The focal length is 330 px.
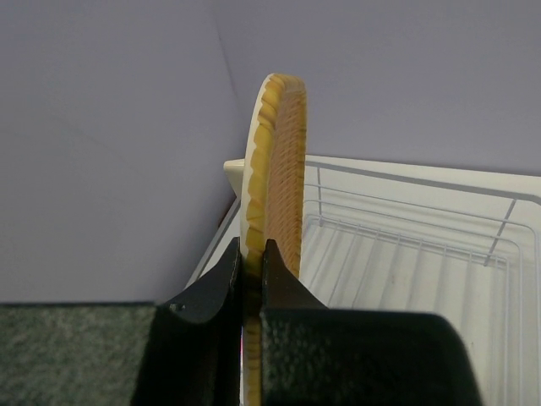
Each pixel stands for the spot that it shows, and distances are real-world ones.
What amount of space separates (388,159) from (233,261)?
569 mm

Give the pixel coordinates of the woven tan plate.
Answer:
(275, 169)

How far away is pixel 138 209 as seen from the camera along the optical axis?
0.440m

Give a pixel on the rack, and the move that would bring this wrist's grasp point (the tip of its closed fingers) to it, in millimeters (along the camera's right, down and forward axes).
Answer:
[406,245], offset (205, 41, 331)

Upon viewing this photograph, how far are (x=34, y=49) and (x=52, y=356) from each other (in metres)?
0.373

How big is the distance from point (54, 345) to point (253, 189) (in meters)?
0.091

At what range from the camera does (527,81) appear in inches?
17.69

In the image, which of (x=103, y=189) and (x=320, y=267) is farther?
(x=320, y=267)

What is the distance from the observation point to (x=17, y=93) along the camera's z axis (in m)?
0.296

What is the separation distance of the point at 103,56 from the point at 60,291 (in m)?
0.264

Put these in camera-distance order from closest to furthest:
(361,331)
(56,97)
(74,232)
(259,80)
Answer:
(361,331)
(56,97)
(74,232)
(259,80)

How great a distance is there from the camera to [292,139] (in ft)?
0.686

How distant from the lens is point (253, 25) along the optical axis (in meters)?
0.537

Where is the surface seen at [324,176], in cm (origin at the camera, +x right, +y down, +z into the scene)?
(10.3, -5.4, 62.3)

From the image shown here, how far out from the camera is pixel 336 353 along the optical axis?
0.101 feet

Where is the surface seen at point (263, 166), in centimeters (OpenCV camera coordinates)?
(-0.2, -1.4, 12.0)

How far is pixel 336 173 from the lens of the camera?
0.620m

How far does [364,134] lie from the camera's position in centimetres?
60.2

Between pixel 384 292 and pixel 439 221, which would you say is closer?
pixel 384 292
